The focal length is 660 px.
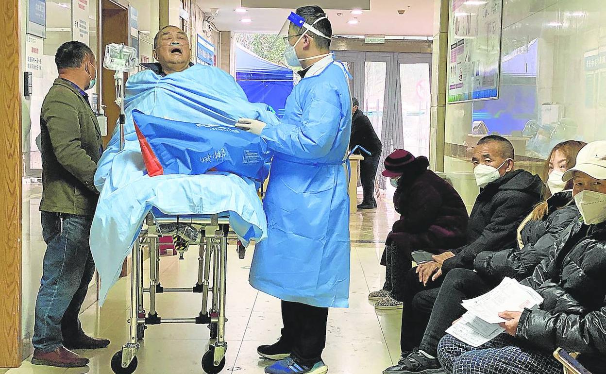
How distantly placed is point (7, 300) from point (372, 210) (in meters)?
6.90

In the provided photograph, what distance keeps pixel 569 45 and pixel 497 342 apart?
1.77 meters

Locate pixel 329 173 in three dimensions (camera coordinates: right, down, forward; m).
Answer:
(0.12, -0.06, 2.88)

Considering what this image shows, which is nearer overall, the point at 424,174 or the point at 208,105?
the point at 208,105

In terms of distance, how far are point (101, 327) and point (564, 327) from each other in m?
2.64

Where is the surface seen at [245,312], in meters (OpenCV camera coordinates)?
(-0.36, 0.77, 4.10)

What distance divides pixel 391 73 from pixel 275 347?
9.62 m

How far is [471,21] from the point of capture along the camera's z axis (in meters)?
5.57

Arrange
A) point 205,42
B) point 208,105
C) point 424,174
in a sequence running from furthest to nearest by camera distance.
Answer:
point 205,42
point 424,174
point 208,105

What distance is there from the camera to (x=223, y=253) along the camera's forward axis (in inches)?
109

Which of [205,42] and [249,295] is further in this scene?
[205,42]

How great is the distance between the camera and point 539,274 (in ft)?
7.63

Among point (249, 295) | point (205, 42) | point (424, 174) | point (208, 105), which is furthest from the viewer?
point (205, 42)

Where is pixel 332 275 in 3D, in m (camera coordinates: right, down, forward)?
(0.13, 0.39, 2.90)

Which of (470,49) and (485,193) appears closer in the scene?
(485,193)

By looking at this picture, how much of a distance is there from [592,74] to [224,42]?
967 centimetres

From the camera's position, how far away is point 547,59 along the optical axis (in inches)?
142

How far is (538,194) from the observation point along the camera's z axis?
9.55 feet

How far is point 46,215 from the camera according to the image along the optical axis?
3.12 m

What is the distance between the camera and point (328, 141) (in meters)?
2.75

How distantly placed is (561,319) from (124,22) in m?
4.09

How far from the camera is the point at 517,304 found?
7.08 feet

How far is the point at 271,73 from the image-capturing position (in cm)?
1057
